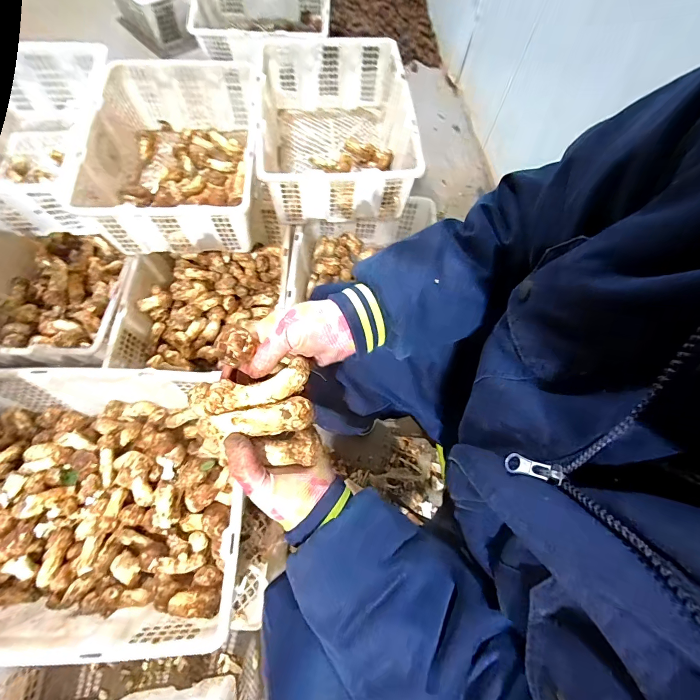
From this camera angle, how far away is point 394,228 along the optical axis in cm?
99.3

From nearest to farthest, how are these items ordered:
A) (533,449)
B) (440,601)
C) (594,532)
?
(594,532) → (533,449) → (440,601)

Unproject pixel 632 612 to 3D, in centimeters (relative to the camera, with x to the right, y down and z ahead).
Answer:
(10.7, 10.0, 13.6)

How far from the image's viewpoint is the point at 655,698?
0.402ft

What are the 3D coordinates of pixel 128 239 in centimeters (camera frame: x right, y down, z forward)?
(-47.1, -23.5, 75.7)

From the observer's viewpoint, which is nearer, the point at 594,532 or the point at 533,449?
the point at 594,532

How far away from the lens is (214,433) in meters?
0.280

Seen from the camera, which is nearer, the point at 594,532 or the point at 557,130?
the point at 594,532

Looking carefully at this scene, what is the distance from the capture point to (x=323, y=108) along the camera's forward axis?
1004 millimetres

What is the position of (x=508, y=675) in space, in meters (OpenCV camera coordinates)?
(0.105, 0.215, 0.238)

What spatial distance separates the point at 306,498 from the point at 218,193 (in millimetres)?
735

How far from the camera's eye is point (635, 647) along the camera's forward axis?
0.133m

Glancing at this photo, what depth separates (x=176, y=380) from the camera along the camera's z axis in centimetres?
56.0

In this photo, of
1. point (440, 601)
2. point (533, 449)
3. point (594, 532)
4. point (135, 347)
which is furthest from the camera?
point (135, 347)

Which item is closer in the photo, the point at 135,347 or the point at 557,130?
the point at 135,347

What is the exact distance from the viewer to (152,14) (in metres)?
1.224

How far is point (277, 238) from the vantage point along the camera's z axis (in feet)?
3.207

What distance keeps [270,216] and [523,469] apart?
881 millimetres

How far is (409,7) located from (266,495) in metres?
1.785

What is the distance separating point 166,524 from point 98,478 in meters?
0.136

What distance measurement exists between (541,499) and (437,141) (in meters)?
1.294

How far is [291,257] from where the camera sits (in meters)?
0.813

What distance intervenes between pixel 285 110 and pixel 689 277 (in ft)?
3.597
